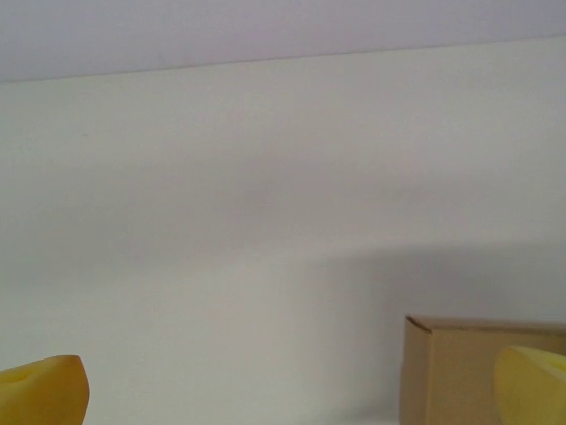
Estimate how far from the lens the spot at pixel 369,141 is. Give it in centimeters. Digits only.
46.2
how far away is the spot at pixel 484,128 from the camera in this shot
Give it in centimeters. Digits only.
49.7
For the log: distance between the spot at pixel 42,11 and the spot at pixel 369,141? Give it in centimeters. Digits only.
40.7
Estimate, in the real 3D scene, the distance from the spot at pixel 132,361 to the spot at pixel 262,167. Give it in centimeters. Digits only.
22.0
Please compare the spot at pixel 42,11 and the spot at pixel 132,361 and say which is nearer to the camera.
spot at pixel 132,361
